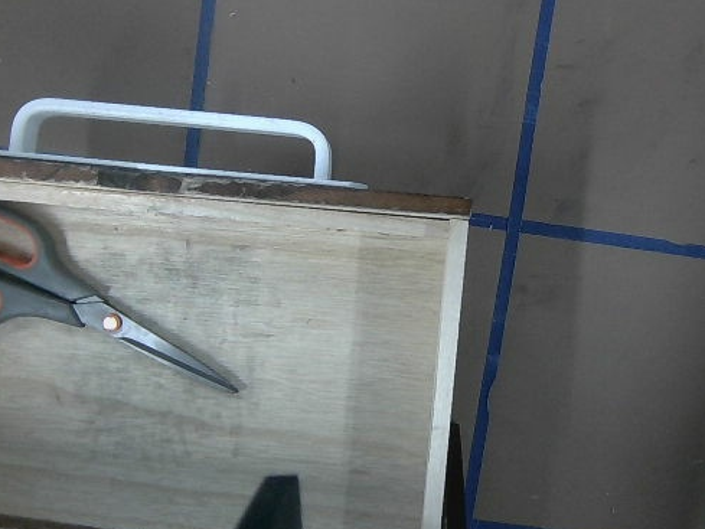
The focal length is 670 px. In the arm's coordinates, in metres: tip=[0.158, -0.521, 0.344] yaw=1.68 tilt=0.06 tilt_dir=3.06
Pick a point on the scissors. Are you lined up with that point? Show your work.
Scissors: pixel (32, 283)
Going straight down, the gripper lands at: (465, 296)
Error right in the image ≈ -0.246 m
Error up in the image ≈ 0.030 m
Image right, in the arm's axes = (cos(yaw), sin(yaw)) = (cos(1.68), sin(1.68)) = (-0.109, 0.994)
Image up, in the arm's axes = (-sin(yaw), cos(yaw)) = (-0.994, -0.109)
Move = error right × image right + error up × image up = -0.246 × (-0.109, 0.994) + 0.030 × (-0.994, -0.109) = (-0.003, -0.248) m
Target = tip + move = (0.158, -0.521) + (-0.003, -0.248) = (0.155, -0.769) m
Length of the move = √((-0.003)² + (-0.248)²) = 0.248 m
Lined up (within 0.02 m)? 0.248 ≥ 0.02, so no
